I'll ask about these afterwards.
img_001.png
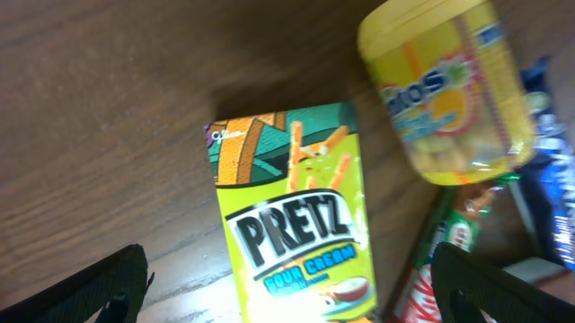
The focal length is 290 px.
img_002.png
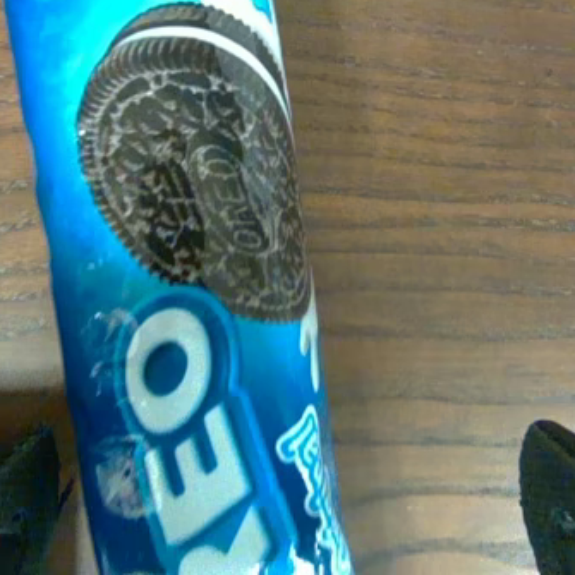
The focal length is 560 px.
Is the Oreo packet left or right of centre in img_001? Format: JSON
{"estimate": "right"}
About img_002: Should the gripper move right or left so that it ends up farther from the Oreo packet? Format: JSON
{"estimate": "right"}
